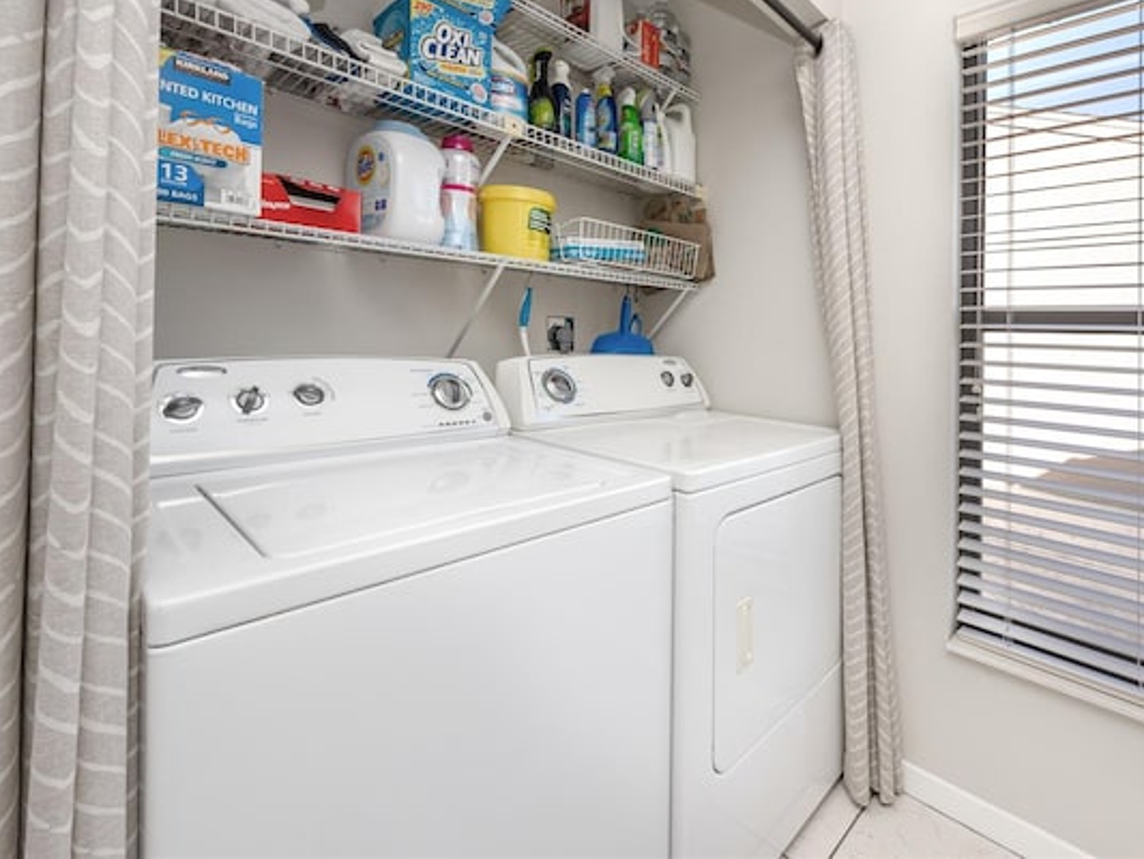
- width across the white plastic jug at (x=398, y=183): 15.3cm
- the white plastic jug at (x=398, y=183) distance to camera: 115.2cm
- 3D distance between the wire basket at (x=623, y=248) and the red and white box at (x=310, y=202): 59.8cm
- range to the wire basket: 147.9cm
